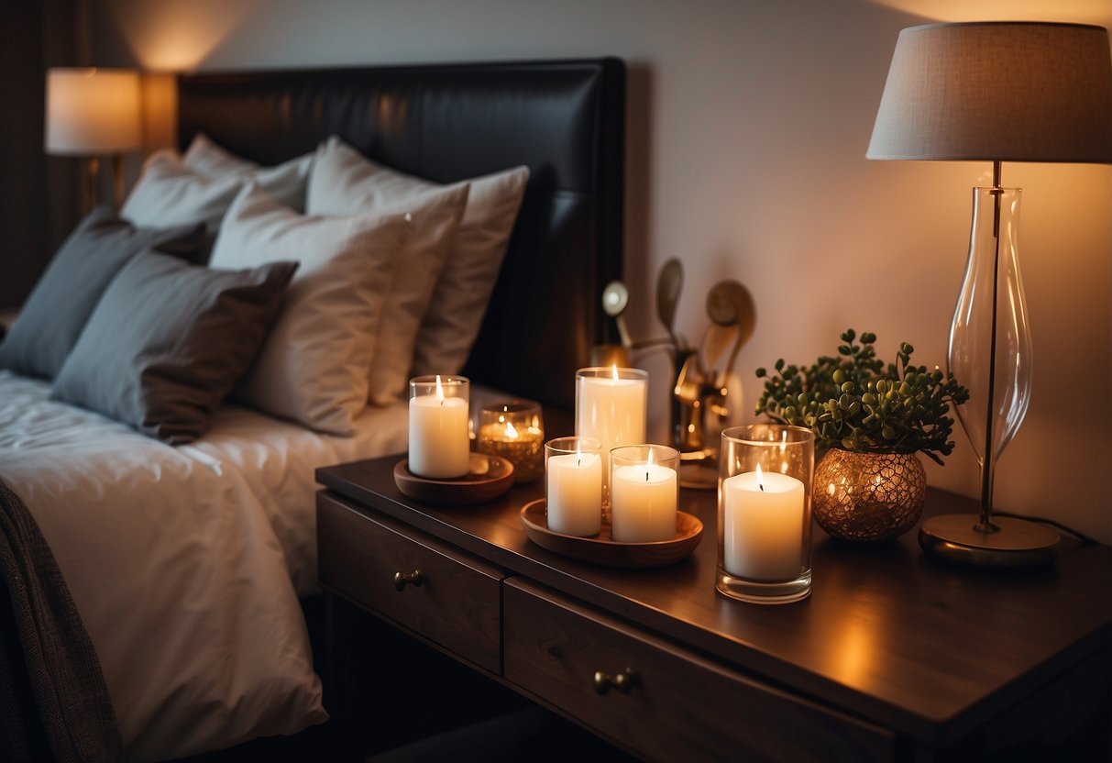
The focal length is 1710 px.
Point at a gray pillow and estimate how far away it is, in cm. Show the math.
Pixel: (171, 341)
Endpoints: (67, 402), (296, 264)
Size in pixels = √((296 − 67)² + (402 − 264)²) = 267 px
Real size ≈ 45.3 cm
Distance = focal length × real size ÷ size in pixels = 1710 × 45.3 ÷ 267 = 290.1 cm
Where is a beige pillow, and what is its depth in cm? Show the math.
Pixel: (423, 248)
Endpoints: (339, 139), (403, 391)
Size in pixels = √((403 − 339)² + (391 − 139)²) = 260 px
Real size ≈ 46.3 cm
Distance = focal length × real size ÷ size in pixels = 1710 × 46.3 ÷ 260 = 304.5 cm
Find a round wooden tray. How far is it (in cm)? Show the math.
Pixel: (612, 547)
Endpoints: (526, 532), (693, 549)
Size in pixels = √((693 − 526)² + (549 − 532)²) = 168 px
Real size ≈ 21.6 cm
Distance = focal length × real size ÷ size in pixels = 1710 × 21.6 ÷ 168 = 219.9 cm
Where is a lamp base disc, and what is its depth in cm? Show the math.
Pixel: (987, 544)
Endpoints: (919, 536), (1054, 547)
Size in pixels = √((1054 − 919)² + (547 − 536)²) = 135 px
Real size ≈ 17.8 cm
Distance = focal length × real size ÷ size in pixels = 1710 × 17.8 ÷ 135 = 225.5 cm
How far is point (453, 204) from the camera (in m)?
3.03
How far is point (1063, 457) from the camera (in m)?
2.42
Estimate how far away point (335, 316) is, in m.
2.91
